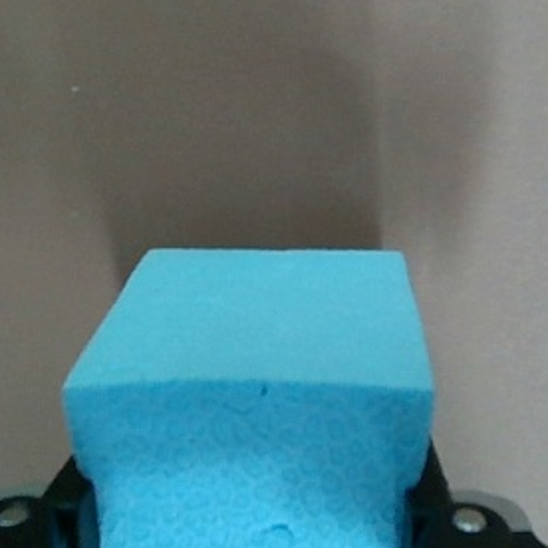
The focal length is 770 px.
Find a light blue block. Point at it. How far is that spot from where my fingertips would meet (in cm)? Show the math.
Where the fingertips would meet: at (263, 474), depth ~ 16.4 cm
Light blue block: at (251, 392), depth ~ 12.2 cm
Ahead = object depth - fingertip depth = 12.2 - 16.4 = -4.2 cm
Right of the fingertips ~ 0.1 cm
Down from the fingertips ~ -2.9 cm
Total distance = sqrt(ahead**2 + right**2 + down**2) = sqrt((-4.2)**2 + 0.1**2 + (-2.9)**2) = 5.1 cm
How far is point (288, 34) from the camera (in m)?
0.185
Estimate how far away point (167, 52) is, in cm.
19.2
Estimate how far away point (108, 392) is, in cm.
12.2
